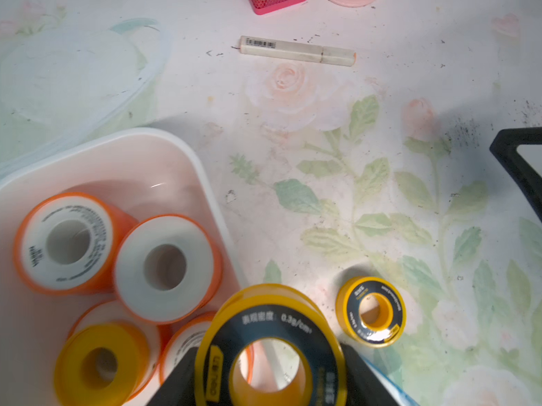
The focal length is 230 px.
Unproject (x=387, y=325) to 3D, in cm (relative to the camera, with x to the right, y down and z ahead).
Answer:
(9.8, 9.7, 19.0)

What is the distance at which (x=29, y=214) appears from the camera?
0.17m

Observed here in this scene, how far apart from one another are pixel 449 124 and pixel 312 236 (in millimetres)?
194

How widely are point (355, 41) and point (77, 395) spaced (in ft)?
1.30

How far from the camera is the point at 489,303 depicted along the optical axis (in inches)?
8.48

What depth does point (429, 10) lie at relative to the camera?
29.6 cm

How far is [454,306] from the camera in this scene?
0.700ft

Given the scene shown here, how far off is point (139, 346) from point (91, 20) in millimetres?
328

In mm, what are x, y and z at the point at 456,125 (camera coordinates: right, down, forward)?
(203, -78, 260)

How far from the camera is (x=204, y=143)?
0.792 ft

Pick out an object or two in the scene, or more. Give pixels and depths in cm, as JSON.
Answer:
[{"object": "storage box", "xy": [147, 134], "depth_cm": 17.2}, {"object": "dark label", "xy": [267, 318], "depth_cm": 7.7}]

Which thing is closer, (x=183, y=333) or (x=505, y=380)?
(x=183, y=333)

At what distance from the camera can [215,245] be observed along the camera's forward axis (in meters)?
0.17

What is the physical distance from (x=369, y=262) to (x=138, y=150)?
223 millimetres

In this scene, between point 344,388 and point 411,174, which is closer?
point 344,388

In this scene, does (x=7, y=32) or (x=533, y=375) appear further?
(x=7, y=32)

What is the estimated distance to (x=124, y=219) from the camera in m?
0.18

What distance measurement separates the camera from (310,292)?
211 millimetres
